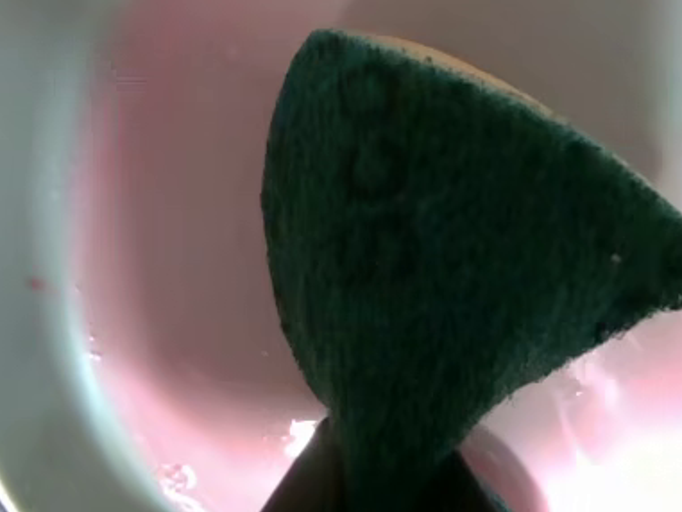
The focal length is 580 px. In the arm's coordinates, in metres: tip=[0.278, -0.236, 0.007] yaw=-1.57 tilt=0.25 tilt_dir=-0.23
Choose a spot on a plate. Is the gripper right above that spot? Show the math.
Plate: at (127, 190)
Where the gripper would land: (374, 450)
Gap right in the picture: about -0.038 m
Gap up in the picture: about 0.041 m
Picture right, in the arm's axes = (cos(yaw), sin(yaw)) = (cos(-1.57), sin(-1.57)) = (0.001, -1.000)
Picture up, in the arm's axes = (-sin(yaw), cos(yaw)) = (1.000, 0.001)
Move = gap right * picture right + gap up * picture up = -0.038 * (0.001, -1.000) + 0.041 * (1.000, 0.001) = (0.041, 0.038) m
Target = tip + move = (0.278, -0.236) + (0.041, 0.038) = (0.319, -0.198) m
Length of the move = sqrt(0.041^2 + 0.038^2) = 0.056 m
Lined up (within 0.02 m)? 0.056 >= 0.02, so no
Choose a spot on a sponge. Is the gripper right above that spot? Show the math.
Sponge: at (466, 281)
Where the gripper would land: (374, 450)
Gap right in the picture: about 0.010 m
Gap up in the picture: about 0.035 m
Picture right, in the arm's axes = (cos(yaw), sin(yaw)) = (cos(-1.57), sin(-1.57)) = (0.001, -1.000)
Picture up, in the arm's axes = (-sin(yaw), cos(yaw)) = (1.000, 0.001)
Move = gap right * picture right + gap up * picture up = 0.010 * (0.001, -1.000) + 0.035 * (1.000, 0.001) = (0.035, -0.010) m
Target = tip + move = (0.278, -0.236) + (0.035, -0.010) = (0.313, -0.246) m
Length of the move = sqrt(0.035^2 + (-0.010)^2) = 0.036 m
Lined up (within 0.02 m)? 0.036 >= 0.02, so no
